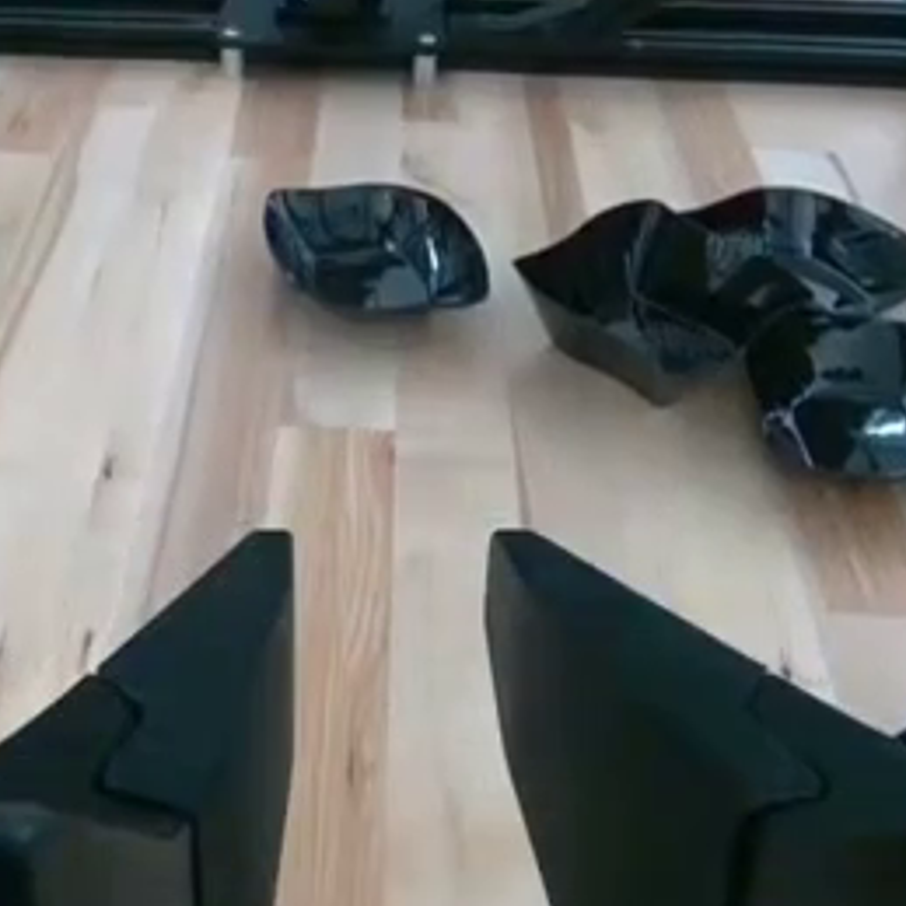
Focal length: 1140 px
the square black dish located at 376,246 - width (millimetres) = 88
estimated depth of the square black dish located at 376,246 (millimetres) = 474
